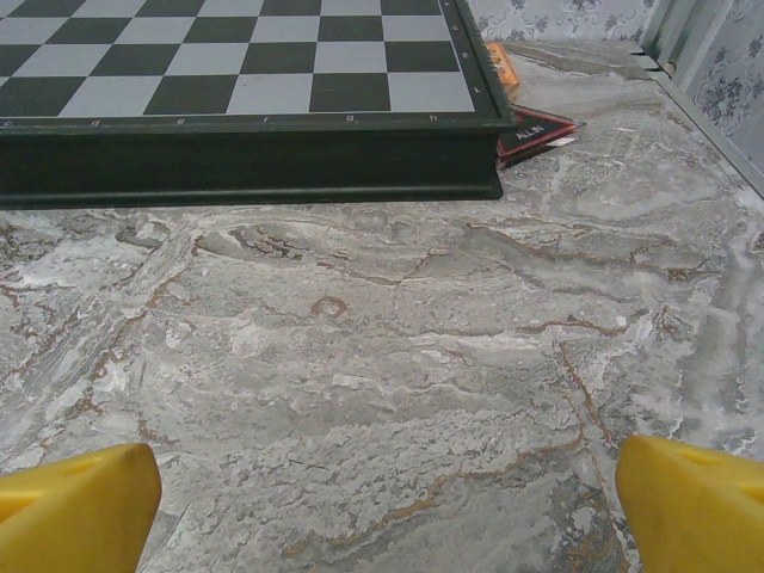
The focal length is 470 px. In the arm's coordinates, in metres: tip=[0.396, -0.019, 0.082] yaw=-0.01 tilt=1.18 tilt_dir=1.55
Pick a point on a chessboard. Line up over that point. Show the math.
Chessboard: pixel (125, 74)
Spot straight below the gripper: (386, 546)
Error right in the image ≈ -0.136 m
Error up in the image ≈ 0.216 m
Image right, in the arm's axes = (cos(yaw), sin(yaw)) = (cos(-0.01), sin(-0.01)) = (1.000, -0.010)
Image up, in the arm's axes = (-sin(yaw), cos(yaw)) = (0.010, 1.000)
Move = error right × image right + error up × image up = -0.136 × (1.000, -0.010) + 0.216 × (0.010, 1.000) = (-0.134, 0.217) m
Goal = tip + move = (0.396, -0.019) + (-0.134, 0.217) = (0.262, 0.198) m
Distance to move = √((-0.134)² + 0.217²) = 0.255 m
Already lined up (within 0.02 m)? 0.255 ≥ 0.02, so no
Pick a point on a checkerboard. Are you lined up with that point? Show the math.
Checkerboard: pixel (88, 60)
Spot straight below the gripper: (386, 546)
Error right in the image ≈ -0.162 m
Error up in the image ≈ 0.231 m
Image right, in the arm's axes = (cos(yaw), sin(yaw)) = (cos(-0.01), sin(-0.01)) = (1.000, -0.010)
Image up, in the arm's axes = (-sin(yaw), cos(yaw)) = (0.010, 1.000)
Move = error right × image right + error up × image up = -0.162 × (1.000, -0.010) + 0.231 × (0.010, 1.000) = (-0.160, 0.233) m
Goal = tip + move = (0.396, -0.019) + (-0.160, 0.233) = (0.236, 0.214) m
Distance to move = √((-0.160)² + 0.233²) = 0.283 m
Lined up (within 0.02 m)? 0.283 ≥ 0.02, so no
